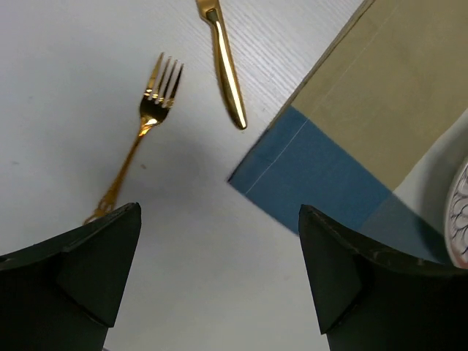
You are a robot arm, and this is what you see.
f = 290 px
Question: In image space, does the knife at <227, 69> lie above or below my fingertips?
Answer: Above.

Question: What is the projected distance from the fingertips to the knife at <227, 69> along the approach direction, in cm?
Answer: 15.6 centimeters.

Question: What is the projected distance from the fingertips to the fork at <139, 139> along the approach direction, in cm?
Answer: 11.8 centimeters.

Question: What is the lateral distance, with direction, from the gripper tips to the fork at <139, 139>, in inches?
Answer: 3.2 inches to the left.

